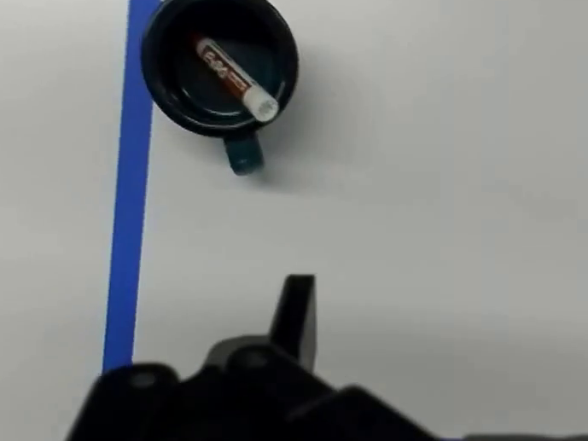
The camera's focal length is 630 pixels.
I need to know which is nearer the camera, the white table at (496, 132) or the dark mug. The dark mug.
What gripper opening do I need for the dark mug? 105 millimeters.
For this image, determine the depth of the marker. 435 millimeters.
